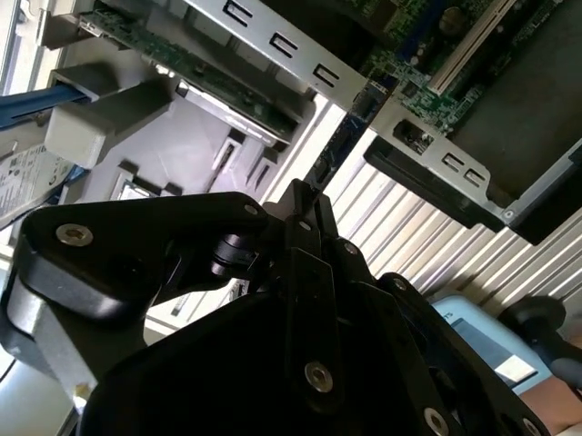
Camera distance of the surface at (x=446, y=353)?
95 mm.

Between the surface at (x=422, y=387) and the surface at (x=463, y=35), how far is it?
303 mm.

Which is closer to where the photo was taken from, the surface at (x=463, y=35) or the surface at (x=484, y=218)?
The surface at (x=484, y=218).

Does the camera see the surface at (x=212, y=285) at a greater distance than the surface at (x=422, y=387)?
Yes.

